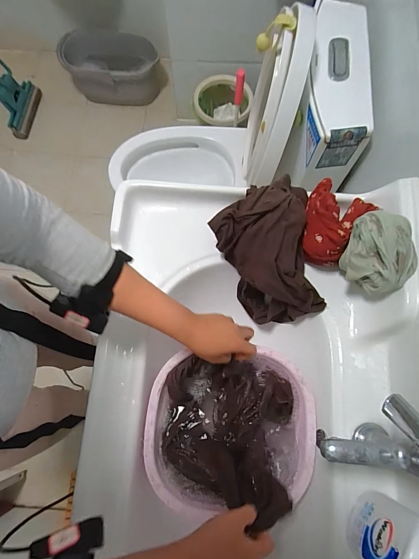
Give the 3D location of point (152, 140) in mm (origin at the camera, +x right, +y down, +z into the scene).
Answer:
(-191, -454, 1098)

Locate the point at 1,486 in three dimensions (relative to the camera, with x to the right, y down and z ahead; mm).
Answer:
(-674, 672, 925)

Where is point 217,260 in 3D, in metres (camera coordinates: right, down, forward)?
(0.015, -0.028, 0.544)

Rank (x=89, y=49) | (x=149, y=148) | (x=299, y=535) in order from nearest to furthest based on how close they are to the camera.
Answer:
(x=299, y=535) → (x=149, y=148) → (x=89, y=49)

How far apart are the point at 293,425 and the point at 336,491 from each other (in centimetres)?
11.1

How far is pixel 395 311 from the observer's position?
0.463m

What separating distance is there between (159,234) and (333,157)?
1.387 ft

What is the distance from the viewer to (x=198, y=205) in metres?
0.556

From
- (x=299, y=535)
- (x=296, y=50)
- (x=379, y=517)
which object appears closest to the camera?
(x=379, y=517)

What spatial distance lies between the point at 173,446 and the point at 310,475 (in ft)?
0.726

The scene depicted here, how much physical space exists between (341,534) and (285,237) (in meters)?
0.444

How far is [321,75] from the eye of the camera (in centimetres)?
70.2

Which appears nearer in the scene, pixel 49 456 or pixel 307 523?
pixel 307 523

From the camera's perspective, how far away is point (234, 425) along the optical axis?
47.6 centimetres

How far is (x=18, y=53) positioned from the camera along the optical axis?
159.0 centimetres

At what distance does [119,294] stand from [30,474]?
1160 millimetres

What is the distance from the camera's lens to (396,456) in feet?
1.093

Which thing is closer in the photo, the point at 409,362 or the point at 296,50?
the point at 409,362

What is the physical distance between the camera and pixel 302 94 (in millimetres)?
666

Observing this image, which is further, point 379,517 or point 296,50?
point 296,50

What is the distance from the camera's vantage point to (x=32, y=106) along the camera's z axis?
1584 mm

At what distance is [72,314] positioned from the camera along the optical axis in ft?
1.261

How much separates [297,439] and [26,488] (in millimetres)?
1099
